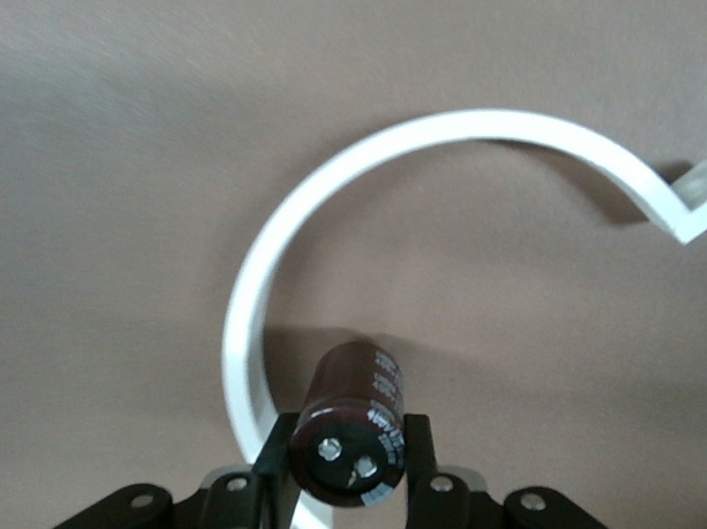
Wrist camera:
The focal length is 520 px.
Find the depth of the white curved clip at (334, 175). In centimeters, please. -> 15 centimeters
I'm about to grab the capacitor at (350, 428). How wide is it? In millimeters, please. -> 27 millimeters
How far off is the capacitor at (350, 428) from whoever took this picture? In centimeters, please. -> 13 centimeters
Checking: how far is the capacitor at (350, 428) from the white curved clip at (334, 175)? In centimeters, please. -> 7 centimeters
